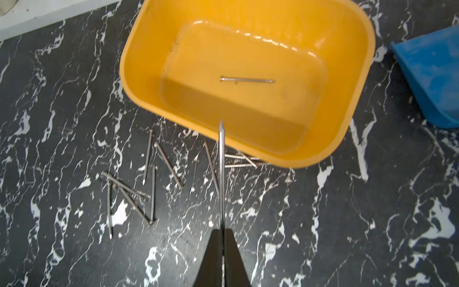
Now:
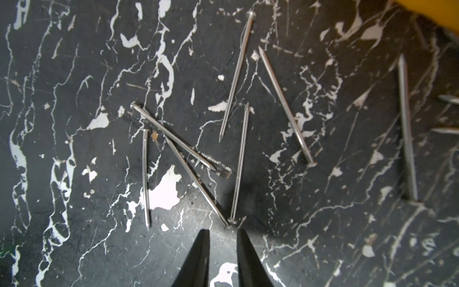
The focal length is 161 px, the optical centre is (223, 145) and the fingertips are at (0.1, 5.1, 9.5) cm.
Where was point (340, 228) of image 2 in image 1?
[198, 215]
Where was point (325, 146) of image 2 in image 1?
[186, 179]
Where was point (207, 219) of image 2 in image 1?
[141, 224]
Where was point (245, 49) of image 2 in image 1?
[151, 142]
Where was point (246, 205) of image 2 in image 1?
[158, 213]
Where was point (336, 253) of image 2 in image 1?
[199, 228]
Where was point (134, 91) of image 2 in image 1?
[103, 166]
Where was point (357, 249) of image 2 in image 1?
[206, 224]
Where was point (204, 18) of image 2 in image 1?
[134, 131]
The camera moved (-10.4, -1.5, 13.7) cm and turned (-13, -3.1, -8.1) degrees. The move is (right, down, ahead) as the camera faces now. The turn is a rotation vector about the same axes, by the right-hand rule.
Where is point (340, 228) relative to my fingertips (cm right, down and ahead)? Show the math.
Match in image 1: (198, 215)
Lens distortion: small
With the camera's turn undone = (198, 215) rotated by (13, 3.1, 8.1) degrees = (202, 171)
Disparity in x = 202 - 340 = -138 px
Pixels from centre = 202 - 223 = -21 px
Depth = (focal length × move right - pixels from centre × move ahead) / disparity = (161 × (-10.4) - (-21) × 13.7) / (-138) = (-1674.4 - (-287.7)) / (-138) = -1386.7 / (-138) = 10.0 cm
Right of the camera ≈ 7.3 cm
Down from the camera ≈ 4.9 cm
Offset = (right, down, depth) - fingertips = (7.3, 4.9, 10.0) - (0.1, 5.1, 9.5) = (7.2, -0.2, 0.5) cm
Between the fingers? no
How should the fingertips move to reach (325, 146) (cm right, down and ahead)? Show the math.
Match in image 1: (186, 179)
Lens distortion: small
With the camera's turn undone = (186, 179) rotated by (13, 3.1, 8.1) degrees = (194, 137)
Disparity in x = 194 - 325 = -131 px
Pixels from centre = 194 - 223 = -29 px
Depth = (focal length × move right - pixels from centre × move ahead) / disparity = (161 × (-10.4) - (-29) × 13.7) / (-131) = (-1674.4 - (-397.3)) / (-131) = -1277.1 / (-131) = 9.7 cm
Right of the camera = (x - centre x) × depth / focal length = (325 - 223) × 9.7 / 161 = 6.1 cm
Down from the camera = (y - centre y) × depth / focal length = (146 - 145) × 9.7 / 161 = 0.1 cm
Offset = (right, down, depth) - fingertips = (6.1, 0.1, 9.7) - (0.1, 5.1, 9.5) = (6.0, -5.0, 0.2) cm
Between the fingers? no
